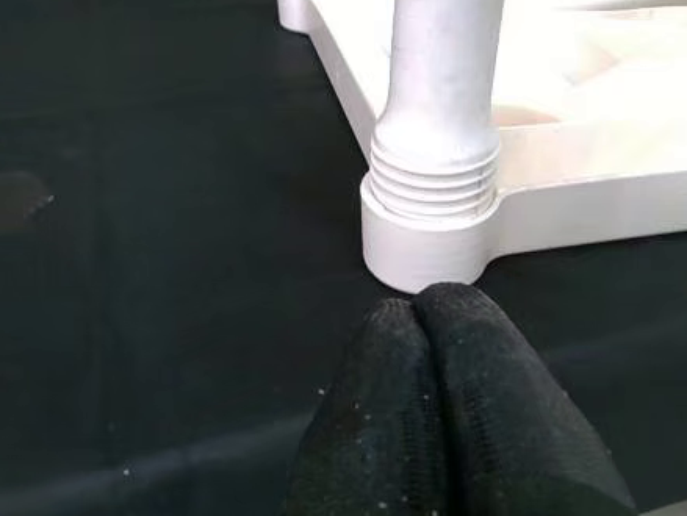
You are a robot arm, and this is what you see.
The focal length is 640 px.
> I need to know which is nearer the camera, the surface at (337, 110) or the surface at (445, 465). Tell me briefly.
Should be the surface at (445, 465).
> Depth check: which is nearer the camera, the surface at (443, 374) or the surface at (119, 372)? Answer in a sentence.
The surface at (443, 374) is nearer.
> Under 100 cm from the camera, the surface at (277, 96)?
yes
